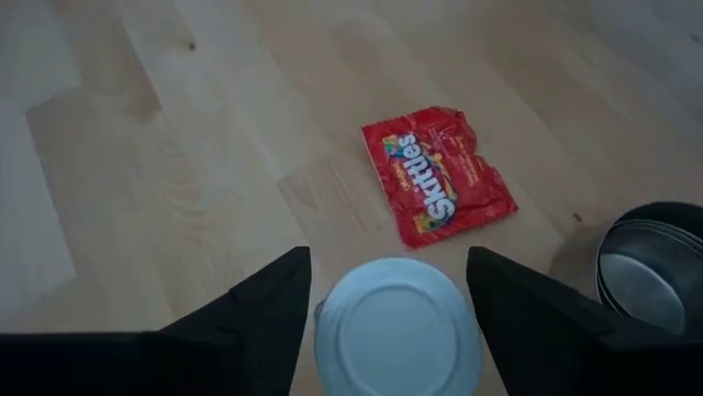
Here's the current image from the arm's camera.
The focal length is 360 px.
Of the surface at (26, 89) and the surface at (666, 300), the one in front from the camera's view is the surface at (666, 300).
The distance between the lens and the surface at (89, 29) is 0.280 m.
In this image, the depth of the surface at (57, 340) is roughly 0.035 m.
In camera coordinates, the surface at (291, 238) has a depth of 0.216 m.
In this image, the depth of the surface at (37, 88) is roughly 0.261 m.
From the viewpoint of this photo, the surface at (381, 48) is 0.263 m away.
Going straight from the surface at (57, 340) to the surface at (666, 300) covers 0.249 m.
